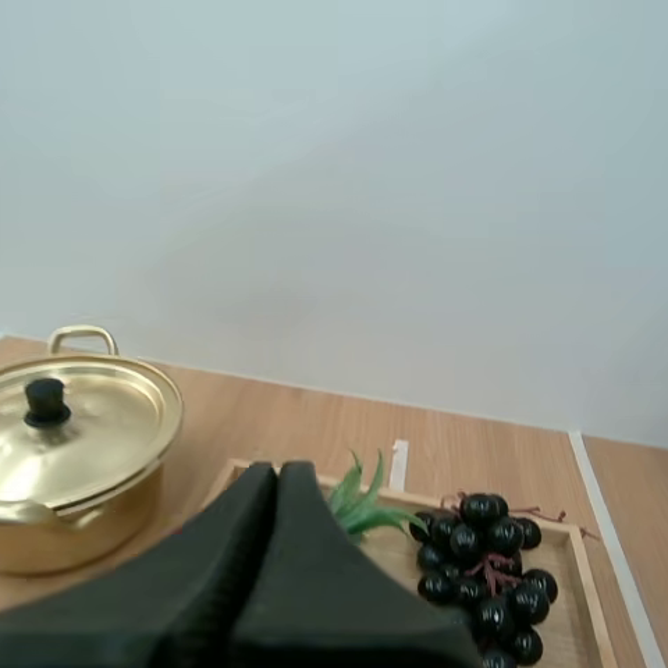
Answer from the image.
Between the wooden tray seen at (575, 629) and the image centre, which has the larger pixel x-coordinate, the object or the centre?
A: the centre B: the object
B
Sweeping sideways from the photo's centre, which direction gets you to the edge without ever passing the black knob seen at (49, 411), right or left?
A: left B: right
B
